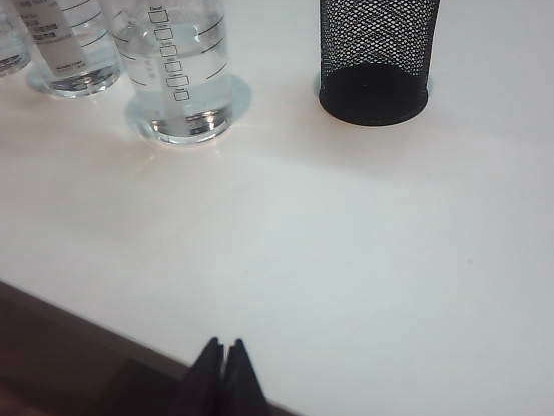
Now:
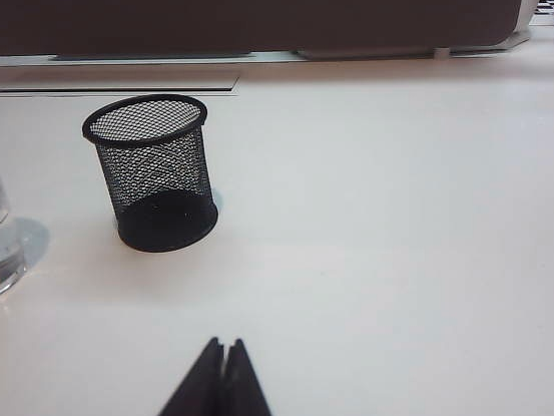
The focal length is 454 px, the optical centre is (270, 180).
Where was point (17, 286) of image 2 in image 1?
[226, 134]
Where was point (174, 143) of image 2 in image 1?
[405, 2]
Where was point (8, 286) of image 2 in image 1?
[218, 133]
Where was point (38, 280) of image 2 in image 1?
[244, 131]
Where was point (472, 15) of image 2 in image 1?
out of view
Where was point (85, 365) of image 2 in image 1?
[291, 215]
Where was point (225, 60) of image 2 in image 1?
out of view
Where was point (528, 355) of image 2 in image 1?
out of view
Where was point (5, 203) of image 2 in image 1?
[224, 51]
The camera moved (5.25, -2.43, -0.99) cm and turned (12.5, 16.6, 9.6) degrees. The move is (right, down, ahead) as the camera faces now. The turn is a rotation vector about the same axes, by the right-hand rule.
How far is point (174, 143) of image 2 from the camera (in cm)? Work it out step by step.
Match in image 1: (405, 2)
Lens distortion: small
Without the rotation = (405, 2) rotated by (-12.5, -16.6, -9.6) degrees = (245, 105)
Parallax in x = 245 - 174 = 71 px
Pixels from centre = 245 - 270 = -25 px
Depth = (focal length * move right - pixels from centre * move ahead) / parallax = (454 * 5.25 - (-25) * (-0.99)) / 71 = (2383.5 - 24.75) / 71 = 2358.75 / 71 = 33.2 cm
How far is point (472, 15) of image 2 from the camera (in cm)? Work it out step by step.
Match in image 1: out of view, so can't triangulate
Estimated depth ~ 71.0 cm
